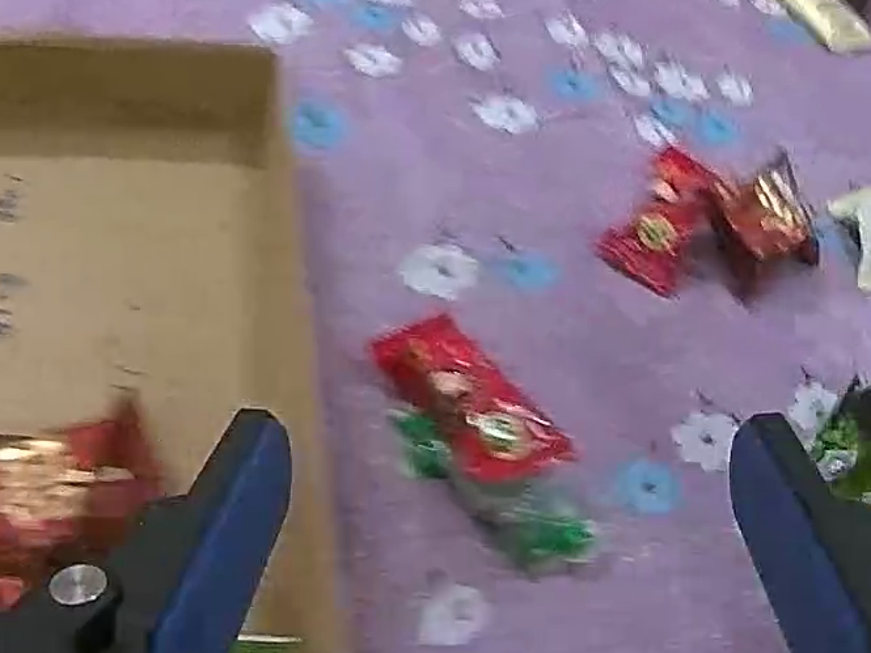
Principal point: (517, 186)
Query: Relative to the camera, what is the 3D location of the red snack bar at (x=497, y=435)? Give three values in inches along the axes x right, y down, z forward.
Result: (-0.2, 2.4, 8.6)
